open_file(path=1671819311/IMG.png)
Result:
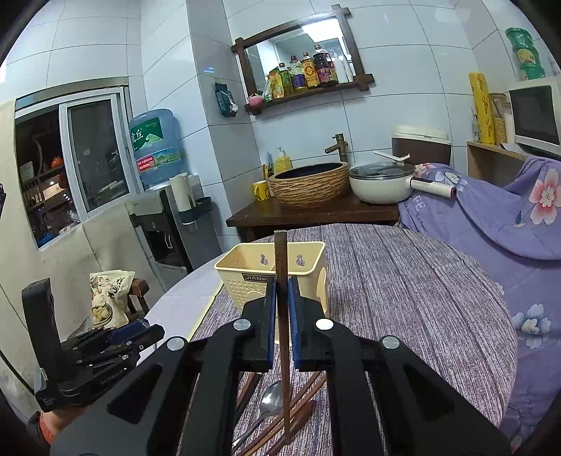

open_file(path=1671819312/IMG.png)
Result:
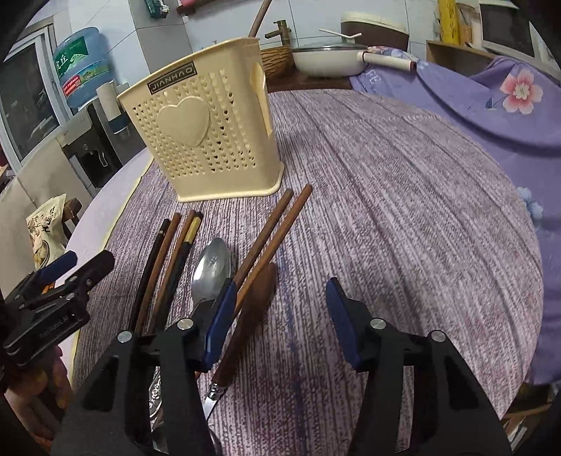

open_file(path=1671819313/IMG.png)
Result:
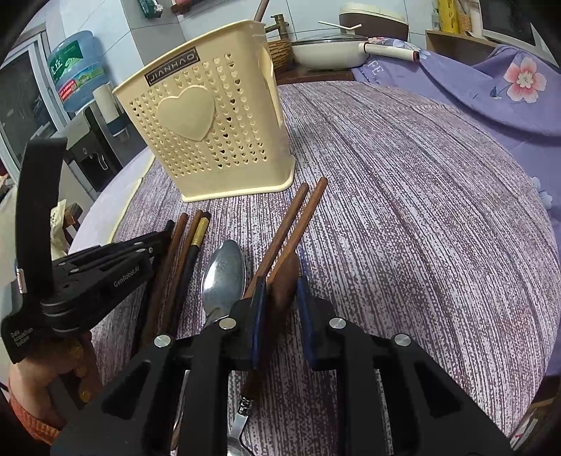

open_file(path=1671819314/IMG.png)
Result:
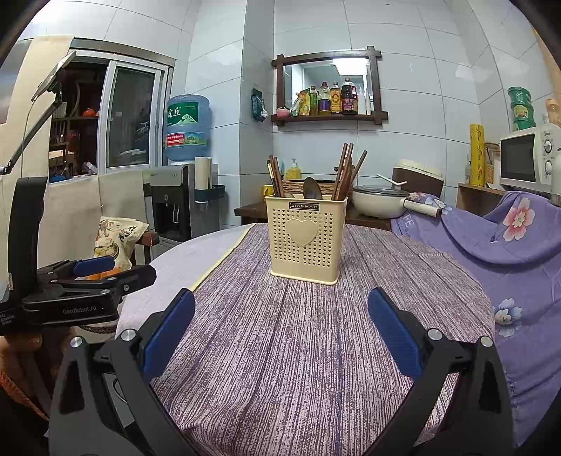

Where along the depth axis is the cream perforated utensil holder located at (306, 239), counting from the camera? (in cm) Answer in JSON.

{"answer_cm": 37.7}

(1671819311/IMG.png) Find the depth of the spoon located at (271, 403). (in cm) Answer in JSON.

{"answer_cm": 20.3}

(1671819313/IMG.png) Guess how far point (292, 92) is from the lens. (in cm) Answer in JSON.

{"answer_cm": 44.4}

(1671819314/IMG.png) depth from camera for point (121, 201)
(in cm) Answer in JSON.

{"answer_cm": 96.4}

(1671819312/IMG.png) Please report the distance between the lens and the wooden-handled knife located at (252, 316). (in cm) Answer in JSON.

{"answer_cm": 13.6}

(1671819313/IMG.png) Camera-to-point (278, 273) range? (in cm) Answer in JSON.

{"answer_cm": 13.4}

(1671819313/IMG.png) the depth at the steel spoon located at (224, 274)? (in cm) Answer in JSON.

{"answer_cm": 13.5}

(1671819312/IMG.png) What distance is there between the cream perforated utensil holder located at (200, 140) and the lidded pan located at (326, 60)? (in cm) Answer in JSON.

{"answer_cm": 62.1}

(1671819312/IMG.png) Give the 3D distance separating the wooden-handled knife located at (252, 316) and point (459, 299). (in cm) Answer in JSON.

{"answer_cm": 15.0}

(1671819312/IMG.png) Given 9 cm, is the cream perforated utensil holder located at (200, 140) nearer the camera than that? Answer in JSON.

{"answer": false}

